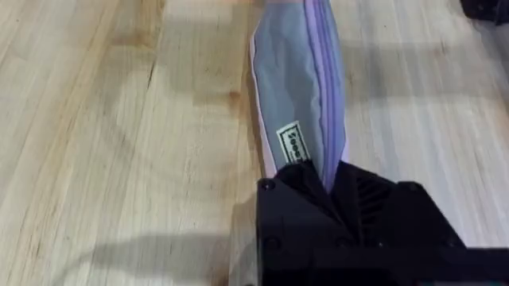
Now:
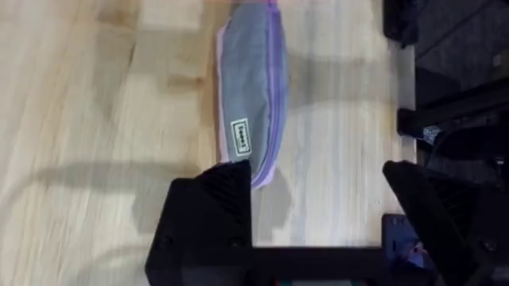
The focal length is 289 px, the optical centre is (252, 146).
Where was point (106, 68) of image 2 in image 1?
[120, 92]
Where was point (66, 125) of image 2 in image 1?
[70, 163]
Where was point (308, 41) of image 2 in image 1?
[367, 35]
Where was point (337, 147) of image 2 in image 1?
[438, 162]
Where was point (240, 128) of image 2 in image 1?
[291, 136]
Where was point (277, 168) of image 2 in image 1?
hidden
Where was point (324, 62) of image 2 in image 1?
[392, 56]
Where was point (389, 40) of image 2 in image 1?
[475, 21]
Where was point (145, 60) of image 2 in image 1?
[167, 79]
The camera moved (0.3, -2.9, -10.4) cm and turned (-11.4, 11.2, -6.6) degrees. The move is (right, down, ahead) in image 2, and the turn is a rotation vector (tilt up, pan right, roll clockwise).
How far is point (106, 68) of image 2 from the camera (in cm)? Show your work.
Match in image 1: (120, 92)
Lens distortion: small
Without the rotation = (120, 92) rotated by (11.4, -11.2, 6.6) degrees = (44, -4)
Shift in y = -4 − 68 = -72 px
Pixels from centre = -4 − 146 = -150 px
Depth = (focal length × move down − pixels from centre × move ahead) / shift = (289 × (-2.9) − (-150) × (-10.4)) / (-72) = (-838.1 − 1560) / (-72) = -2398.1 / (-72) = 33.3 cm
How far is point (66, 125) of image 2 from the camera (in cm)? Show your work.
Match in image 1: (70, 163)
Lens distortion: small
Without the rotation = (70, 163) rotated by (11.4, -11.2, 6.6) degrees = (-23, 74)
Shift in x = -23 − 66 = -89 px
Pixels from centre = -23 − 252 = -275 px
Depth = (focal length × move right − pixels from centre × move ahead) / shift = (289 × 0.3 − (-275) × (-10.4)) / (-89) = (86.7 − 2860) / (-89) = -2773.3 / (-89) = 31.2 cm
